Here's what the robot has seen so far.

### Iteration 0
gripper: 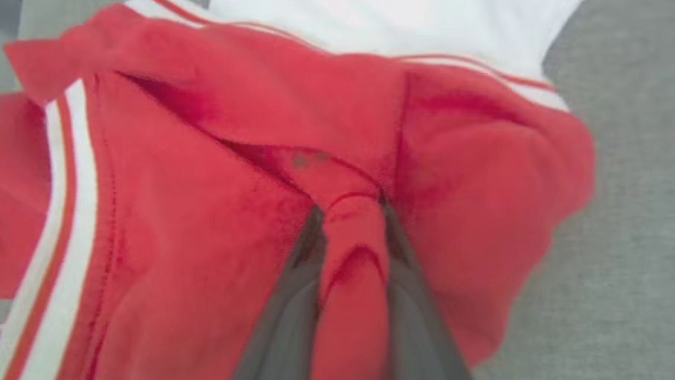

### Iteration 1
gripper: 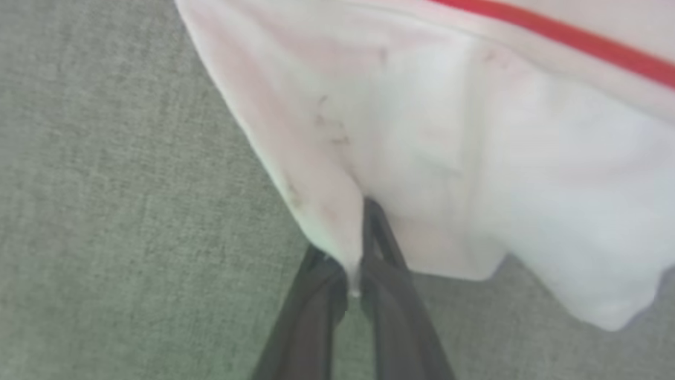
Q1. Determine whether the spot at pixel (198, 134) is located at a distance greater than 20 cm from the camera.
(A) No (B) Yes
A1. A

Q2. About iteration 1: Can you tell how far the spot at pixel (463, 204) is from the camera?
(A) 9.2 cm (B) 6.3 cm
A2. A

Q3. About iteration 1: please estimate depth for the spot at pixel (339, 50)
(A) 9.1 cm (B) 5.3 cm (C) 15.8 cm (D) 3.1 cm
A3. A

